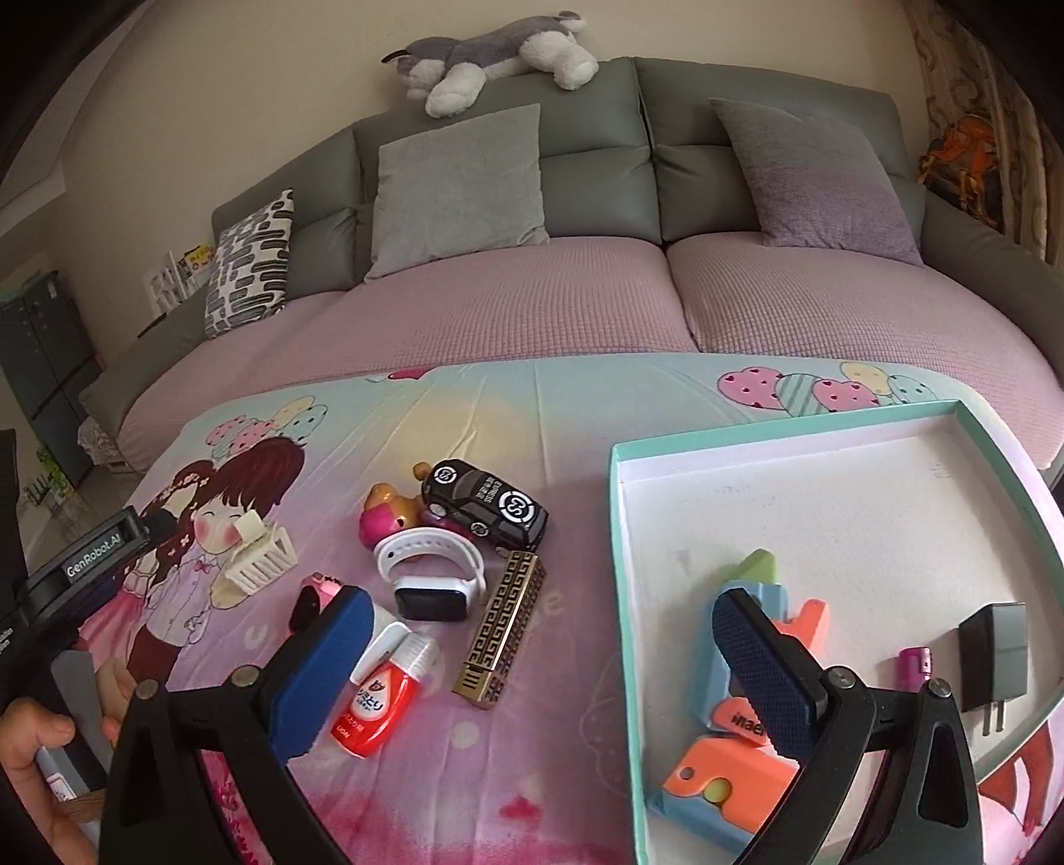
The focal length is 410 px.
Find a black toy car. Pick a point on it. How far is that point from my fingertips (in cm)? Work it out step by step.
Where the fingertips would meet: at (542, 583), depth: about 12.9 cm
Black toy car: at (489, 505), depth: about 21.1 cm
Ahead = object depth - fingertip depth = 21.1 - 12.9 = 8.2 cm
Right of the fingertips: about -2.7 cm
Down from the fingertips: about -1.8 cm
Total distance = sqrt(ahead^2 + right^2 + down^2) = sqrt(8.2^2 + (-2.7)^2 + (-1.8)^2) = 8.8 cm
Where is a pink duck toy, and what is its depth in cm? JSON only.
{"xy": [384, 519], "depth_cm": 21.9}
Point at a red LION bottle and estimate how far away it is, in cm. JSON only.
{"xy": [380, 698], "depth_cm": 16.2}
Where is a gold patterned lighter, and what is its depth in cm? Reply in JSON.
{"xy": [503, 631], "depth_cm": 17.7}
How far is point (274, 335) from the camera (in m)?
0.757
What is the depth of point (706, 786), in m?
0.109
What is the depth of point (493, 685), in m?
0.166
